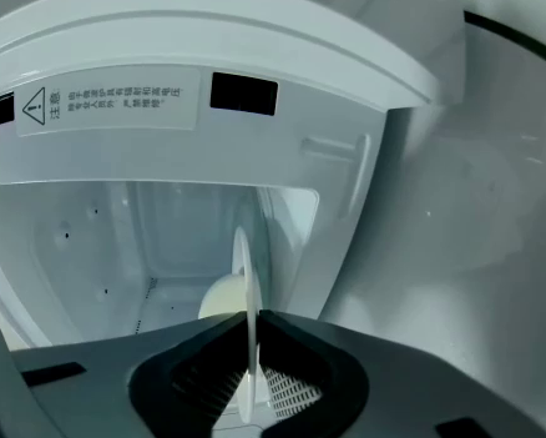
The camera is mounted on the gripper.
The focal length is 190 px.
the surface at (x=148, y=323) or the surface at (x=158, y=283) in front:
surface at (x=148, y=323)
nearer item, the surface at (x=215, y=273) vs the surface at (x=138, y=302):
surface at (x=138, y=302)
the surface at (x=141, y=305) camera depth (centimetres):
28
the surface at (x=187, y=291) distance to camera (centimetres):
36
est. distance the surface at (x=138, y=302) to the surface at (x=187, y=291) (centimetres):
10
3D distance between the surface at (x=148, y=323) and the surface at (x=158, y=283) (centimetres):
10
